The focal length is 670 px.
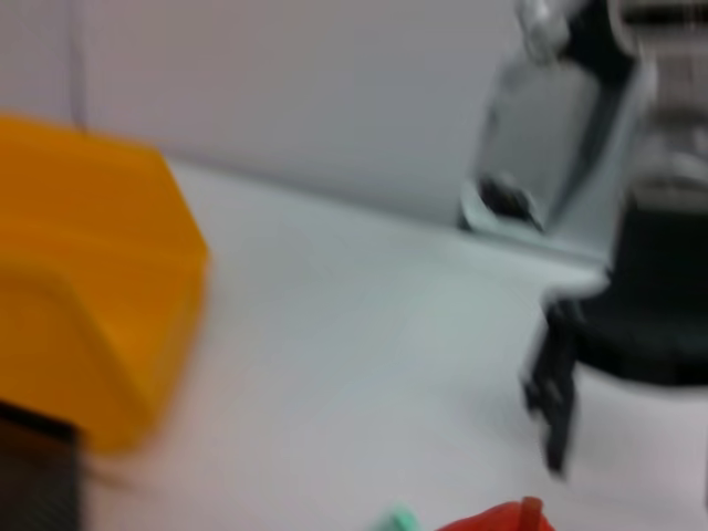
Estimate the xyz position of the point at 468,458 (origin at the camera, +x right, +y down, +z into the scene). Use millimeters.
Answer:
(56, 87, 310)

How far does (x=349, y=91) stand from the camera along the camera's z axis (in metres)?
0.548

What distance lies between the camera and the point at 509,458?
1.031 ft

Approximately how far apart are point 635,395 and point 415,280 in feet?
0.442

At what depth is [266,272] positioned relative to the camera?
0.383m

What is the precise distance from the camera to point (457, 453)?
1.020ft

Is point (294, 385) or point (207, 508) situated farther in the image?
point (294, 385)

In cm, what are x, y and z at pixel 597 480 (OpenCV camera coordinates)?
(11.6, 9.8, 31.5)

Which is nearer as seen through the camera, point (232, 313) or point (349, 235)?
point (232, 313)

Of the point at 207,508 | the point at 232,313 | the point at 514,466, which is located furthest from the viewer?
the point at 232,313

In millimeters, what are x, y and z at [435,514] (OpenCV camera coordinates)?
(37, 103, 284)

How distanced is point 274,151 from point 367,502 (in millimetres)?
308

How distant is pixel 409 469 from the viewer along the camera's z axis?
29.9 cm

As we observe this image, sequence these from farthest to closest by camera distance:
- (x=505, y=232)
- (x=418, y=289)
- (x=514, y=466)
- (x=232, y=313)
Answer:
(x=505, y=232) > (x=418, y=289) > (x=232, y=313) > (x=514, y=466)

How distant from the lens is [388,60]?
53.5 centimetres

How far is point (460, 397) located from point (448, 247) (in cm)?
12.8

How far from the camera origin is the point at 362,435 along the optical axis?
1.011ft

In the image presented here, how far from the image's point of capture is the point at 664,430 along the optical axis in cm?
34.8

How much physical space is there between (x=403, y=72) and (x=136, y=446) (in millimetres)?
372

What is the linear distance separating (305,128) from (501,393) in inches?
11.14

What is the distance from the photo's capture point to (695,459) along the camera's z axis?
0.337 metres

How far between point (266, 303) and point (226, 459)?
10.0 centimetres

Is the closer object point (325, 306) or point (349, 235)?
point (325, 306)
